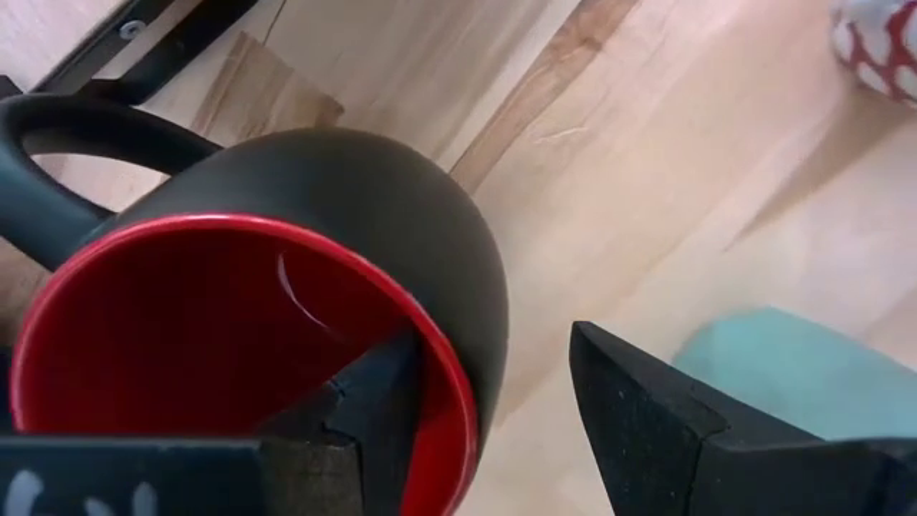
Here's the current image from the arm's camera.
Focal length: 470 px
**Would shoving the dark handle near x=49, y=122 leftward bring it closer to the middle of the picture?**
No.

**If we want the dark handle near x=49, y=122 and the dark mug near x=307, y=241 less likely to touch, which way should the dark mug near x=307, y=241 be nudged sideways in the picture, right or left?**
Right.

